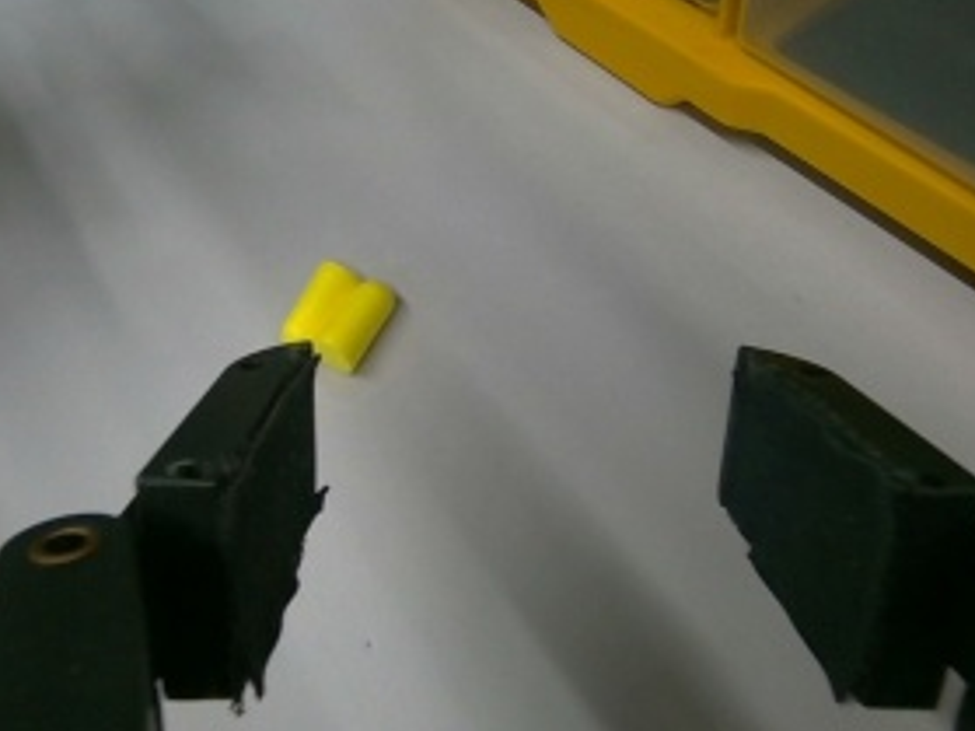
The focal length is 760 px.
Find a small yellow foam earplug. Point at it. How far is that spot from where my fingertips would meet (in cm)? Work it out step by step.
Where the fingertips would meet: at (506, 383), depth: about 11.2 cm
Small yellow foam earplug: at (347, 302), depth: about 19.1 cm
Forward = object depth - fingertip depth = 19.1 - 11.2 = 7.9 cm
Right of the fingertips: about -3.4 cm
Down from the fingertips: about -1.6 cm
Distance = sqrt(forward^2 + right^2 + down^2) = sqrt(7.9^2 + (-3.4)^2 + (-1.6)^2) = 8.7 cm
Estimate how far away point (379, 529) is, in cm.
16.9
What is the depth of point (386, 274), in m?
0.207
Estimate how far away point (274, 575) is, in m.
0.080
